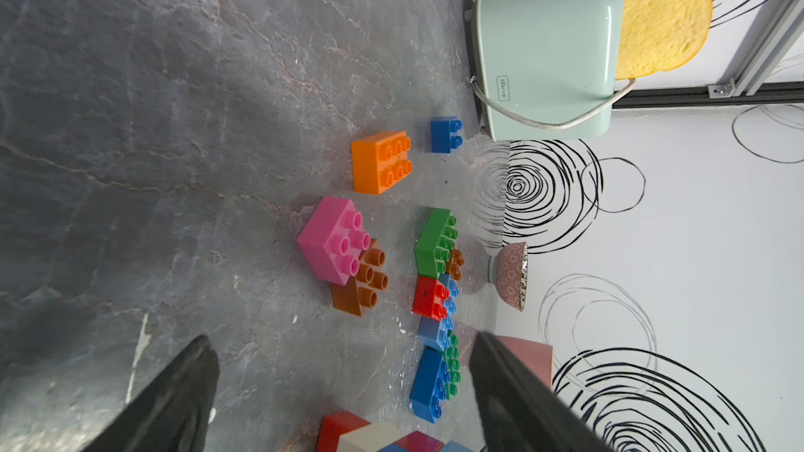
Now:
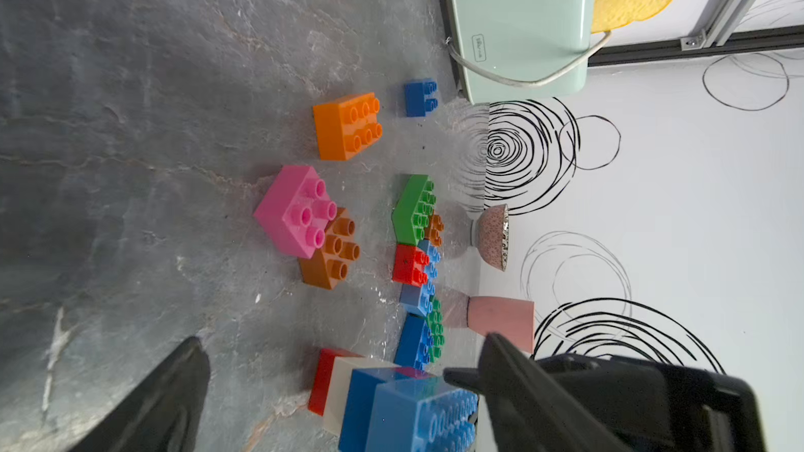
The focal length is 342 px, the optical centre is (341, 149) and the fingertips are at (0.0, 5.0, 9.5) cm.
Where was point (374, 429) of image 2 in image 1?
out of view
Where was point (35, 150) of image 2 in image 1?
[140, 179]
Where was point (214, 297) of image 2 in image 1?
[260, 315]
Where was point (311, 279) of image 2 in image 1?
[342, 305]
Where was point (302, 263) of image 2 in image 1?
[335, 289]
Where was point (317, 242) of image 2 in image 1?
[352, 270]
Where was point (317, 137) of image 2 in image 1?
[353, 171]
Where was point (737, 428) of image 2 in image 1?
out of view
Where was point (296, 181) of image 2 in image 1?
[336, 212]
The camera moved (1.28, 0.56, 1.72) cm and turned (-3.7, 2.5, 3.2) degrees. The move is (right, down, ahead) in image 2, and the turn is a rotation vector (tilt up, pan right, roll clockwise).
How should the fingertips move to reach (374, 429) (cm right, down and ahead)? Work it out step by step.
Match in image 1: out of view, so can't triangulate
Estimated depth ≈ 14.1 cm
Right of the camera ≈ 1.4 cm
Down from the camera ≈ 10.8 cm
From the fingertips = (right, down, depth) - fingertips = (1.4, 10.8, 14.1) - (0.0, 5.0, 9.5) = (1.4, 5.8, 4.6) cm
If I closed now, would that point be between the fingertips? no
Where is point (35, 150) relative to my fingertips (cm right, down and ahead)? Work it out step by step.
Match in image 1: (140, 179)
Lens distortion: small
Without the rotation = (140, 179) rotated by (3.7, -2.5, -3.2) degrees = (122, 169)
Disparity in x = 122 - 35 = 87 px
Pixels from centre = 122 - 341 = -219 px
Depth = (focal length × move right - pixels from centre × move ahead) / disparity = (342 × 1.28 - (-219) × 1.72) / 87 = (437.76 - (-376.68)) / 87 = 814.44 / 87 = 9.4 cm
Right of the camera = (x - centre x) × depth / focal length = (35 - 341) × 9.4 / 342 = -8.4 cm
Down from the camera = (y - centre y) × depth / focal length = (150 - 149) × 9.4 / 342 = 0.0 cm
From the fingertips = (right, down, depth) - fingertips = (-8.4, 0.0, 9.4) - (0.0, 5.0, 9.5) = (-8.4, -5.0, -0.1) cm
If I closed now, would that point be between the fingertips? no
